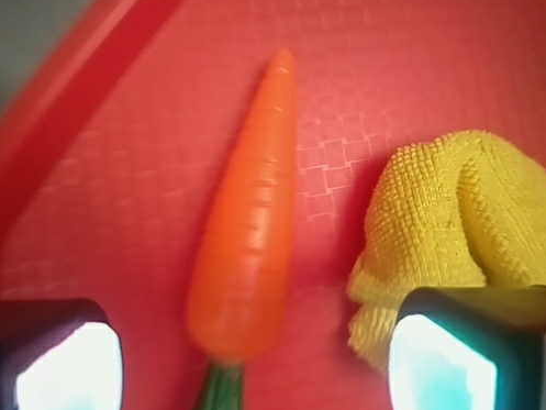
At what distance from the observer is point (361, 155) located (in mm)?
145

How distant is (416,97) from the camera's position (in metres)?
0.15

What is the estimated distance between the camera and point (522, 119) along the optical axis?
0.15 meters

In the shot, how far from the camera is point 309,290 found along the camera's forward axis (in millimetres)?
139

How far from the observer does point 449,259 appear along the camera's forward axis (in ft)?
0.38

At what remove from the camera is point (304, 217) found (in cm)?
13.9

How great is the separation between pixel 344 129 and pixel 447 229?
53 millimetres

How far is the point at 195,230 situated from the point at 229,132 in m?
0.04

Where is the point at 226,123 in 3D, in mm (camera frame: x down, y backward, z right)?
(-31, -138, -18)

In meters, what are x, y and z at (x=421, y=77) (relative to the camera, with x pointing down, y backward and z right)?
(-0.052, -0.149, 0.061)

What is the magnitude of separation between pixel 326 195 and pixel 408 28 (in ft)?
0.26

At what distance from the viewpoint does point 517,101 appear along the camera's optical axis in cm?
15.5

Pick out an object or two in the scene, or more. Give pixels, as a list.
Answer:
- yellow cloth [477,215]
- carrot [246,232]

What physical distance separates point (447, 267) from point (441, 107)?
0.07m

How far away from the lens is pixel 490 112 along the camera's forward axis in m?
0.15
